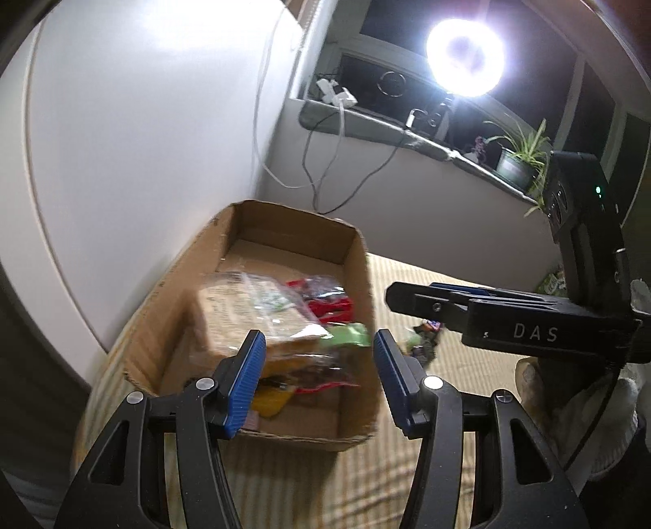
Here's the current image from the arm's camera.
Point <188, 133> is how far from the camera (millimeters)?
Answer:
Approximately 217 mm.
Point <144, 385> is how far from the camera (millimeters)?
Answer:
Approximately 129 mm.
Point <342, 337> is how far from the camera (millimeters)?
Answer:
Approximately 191 mm.
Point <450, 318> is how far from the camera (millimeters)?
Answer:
Approximately 112 mm.
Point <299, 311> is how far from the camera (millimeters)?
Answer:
Approximately 195 mm.
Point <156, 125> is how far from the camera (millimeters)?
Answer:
Approximately 157 mm.
